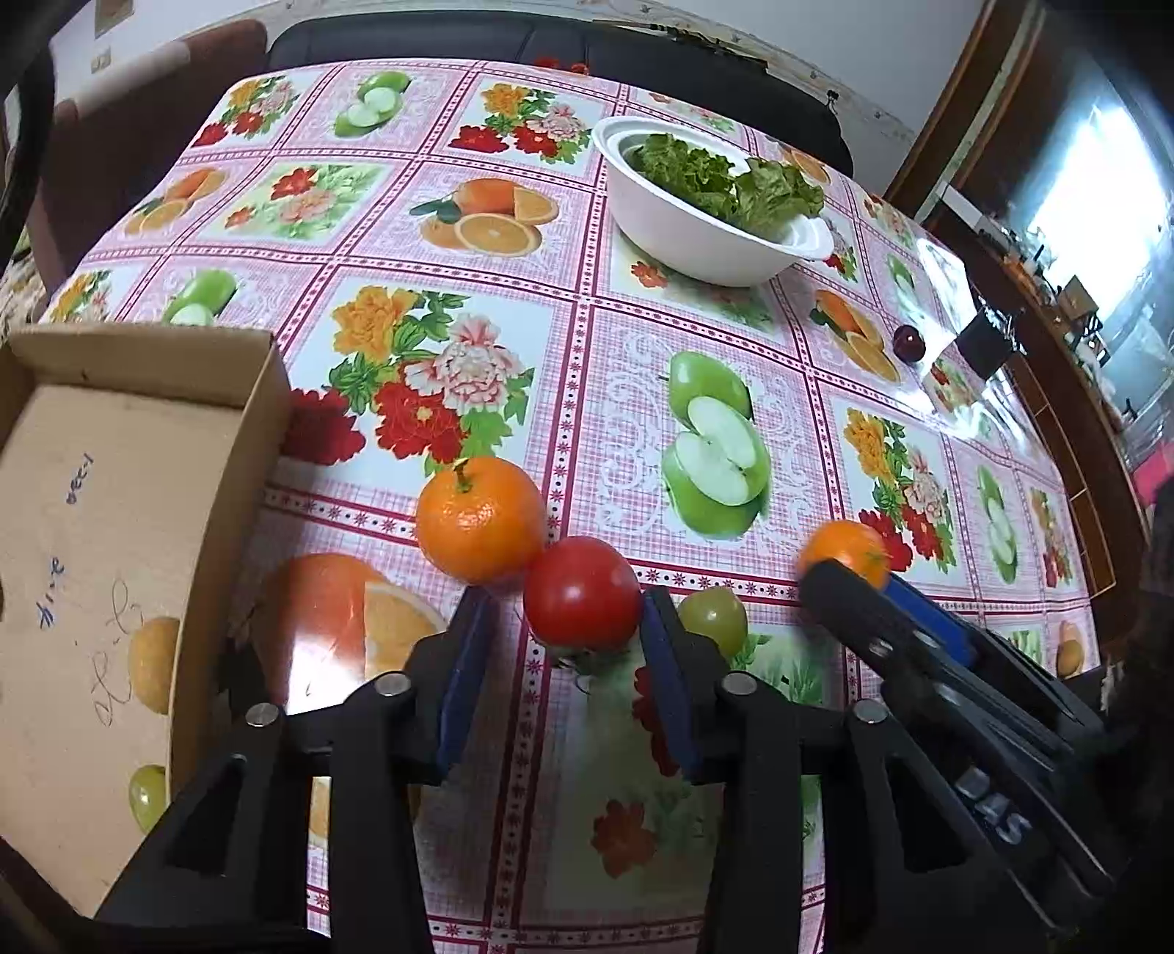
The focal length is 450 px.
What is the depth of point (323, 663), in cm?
10.8
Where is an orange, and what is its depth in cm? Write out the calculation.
Pixel: (478, 511)
Edges: (416, 520), (545, 520)
Span in the image = 545 − 416 = 129 px
True span ≈ 3.4 cm
Depth = focal length × true span ÷ span in the image = 450 × 3.4 ÷ 129 = 11.9 cm
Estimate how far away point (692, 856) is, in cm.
9.9
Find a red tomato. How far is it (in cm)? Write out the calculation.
Pixel: (580, 597)
Edges: (523, 592), (640, 594)
Span in the image = √((640 − 523)² + (594 − 592)²) = 117 px
True span ≈ 3.0 cm
Depth = focal length × true span ÷ span in the image = 450 × 3.0 ÷ 117 = 11.5 cm
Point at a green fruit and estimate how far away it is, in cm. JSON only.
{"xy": [715, 614], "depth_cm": 12.2}
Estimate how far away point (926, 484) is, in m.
0.197
